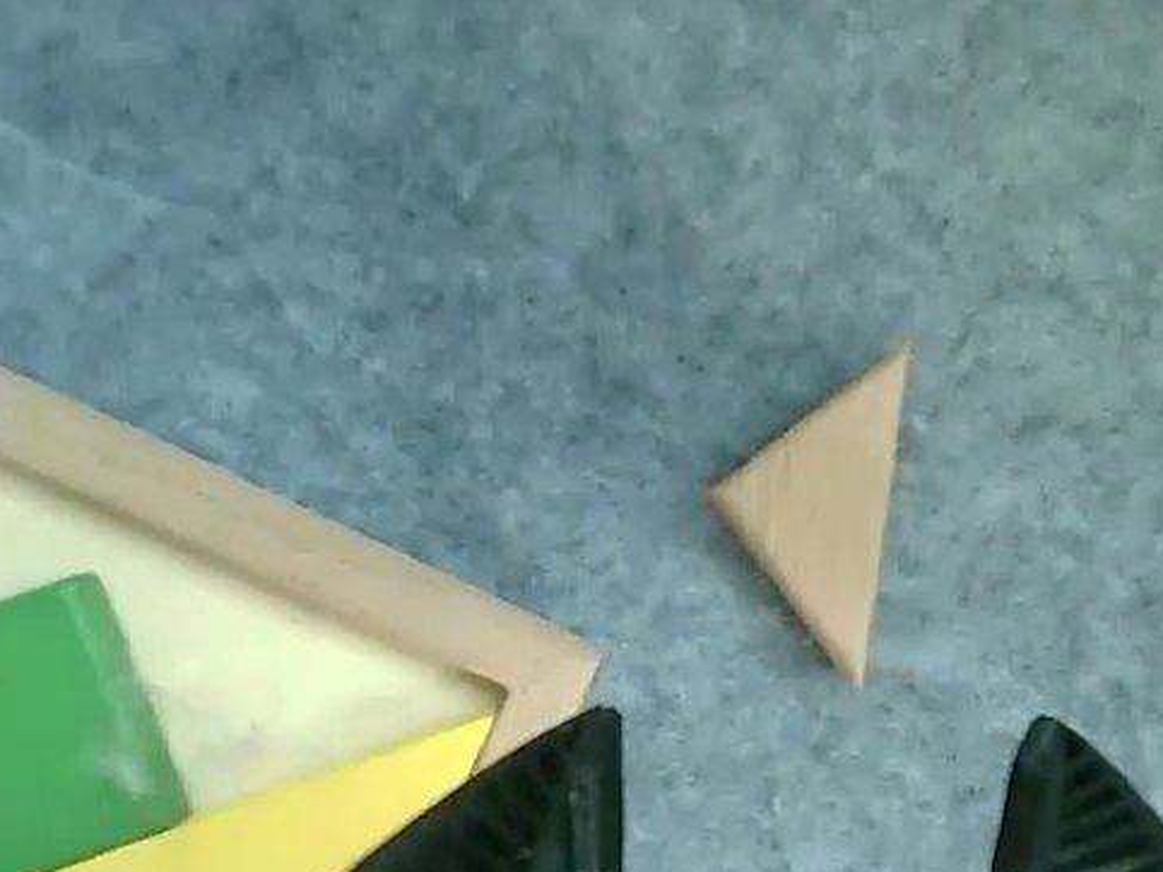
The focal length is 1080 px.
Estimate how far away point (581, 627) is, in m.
0.157
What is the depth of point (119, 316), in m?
0.151
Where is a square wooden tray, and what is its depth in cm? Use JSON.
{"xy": [261, 538], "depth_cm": 14.6}
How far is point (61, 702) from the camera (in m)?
0.142
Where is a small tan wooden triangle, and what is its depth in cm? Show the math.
Pixel: (831, 511)
Edges: (711, 492), (887, 517)
Size in the image = sqrt((887 - 711)**2 + (517 - 492)**2) = 178 px
True size ~ 2.5 cm
Distance = focal length * true size / size in the image = 1080 * 2.5 / 178 = 15.2 cm
